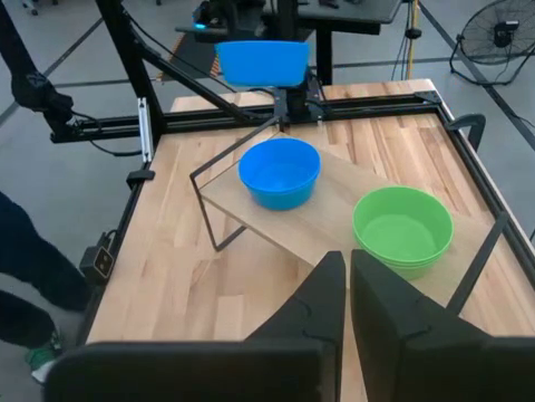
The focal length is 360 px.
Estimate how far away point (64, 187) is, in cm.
205.8
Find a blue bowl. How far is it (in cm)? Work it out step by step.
Location: (280, 163)
Edge pixels: (239, 174), (318, 174)
Size in pixels = 318 - 239 = 79 px
Real size: about 11.7 cm
Distance from the camera = focal length * real size / size in pixels = 360 * 11.7 / 79 = 53.3 cm
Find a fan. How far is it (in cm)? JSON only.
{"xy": [503, 35], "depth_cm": 255.3}
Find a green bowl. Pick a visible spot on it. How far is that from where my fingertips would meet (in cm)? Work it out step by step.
Where the fingertips would meet: at (349, 265), depth: about 10.9 cm
Green bowl: at (401, 217), depth: about 48.3 cm
Ahead = object depth - fingertip depth = 48.3 - 10.9 = 37.4 cm
Right of the fingertips: about 10.7 cm
Down from the fingertips: about 0.0 cm
Total distance = sqrt(ahead^2 + right^2 + down^2) = sqrt(37.4^2 + 10.7^2 + 0.0^2) = 38.9 cm
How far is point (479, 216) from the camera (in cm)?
69.8
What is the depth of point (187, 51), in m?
3.172
